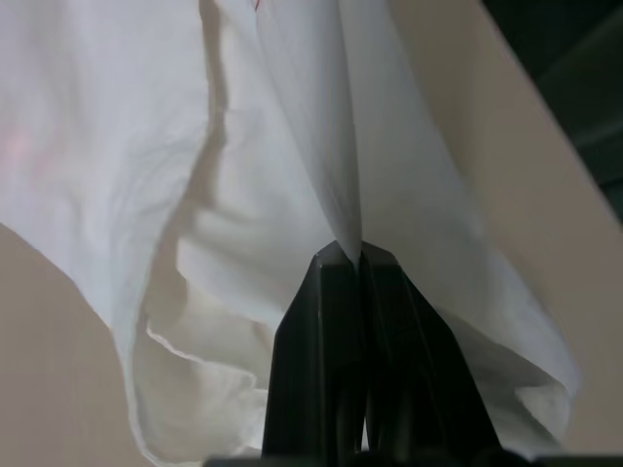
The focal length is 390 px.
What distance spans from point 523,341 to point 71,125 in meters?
0.202

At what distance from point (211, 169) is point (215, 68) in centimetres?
4.0

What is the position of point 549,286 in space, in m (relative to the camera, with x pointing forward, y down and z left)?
(0.123, 0.017, -0.078)

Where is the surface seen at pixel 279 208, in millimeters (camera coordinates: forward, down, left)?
(114, -8, 8)

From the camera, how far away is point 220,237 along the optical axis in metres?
0.123

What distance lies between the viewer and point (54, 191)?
0.180 meters

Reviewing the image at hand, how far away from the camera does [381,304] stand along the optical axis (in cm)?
6.8

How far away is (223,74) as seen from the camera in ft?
0.453

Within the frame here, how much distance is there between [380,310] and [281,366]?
19 mm

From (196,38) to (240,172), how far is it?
6.3cm

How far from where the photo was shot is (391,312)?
0.066 meters

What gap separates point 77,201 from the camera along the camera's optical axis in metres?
0.174

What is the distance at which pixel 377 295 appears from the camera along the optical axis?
0.069 meters

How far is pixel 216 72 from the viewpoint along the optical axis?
0.140 m

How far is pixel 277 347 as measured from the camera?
0.065 m

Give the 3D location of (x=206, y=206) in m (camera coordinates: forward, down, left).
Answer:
(0.129, -0.010, 0.034)

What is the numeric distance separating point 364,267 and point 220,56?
105 millimetres
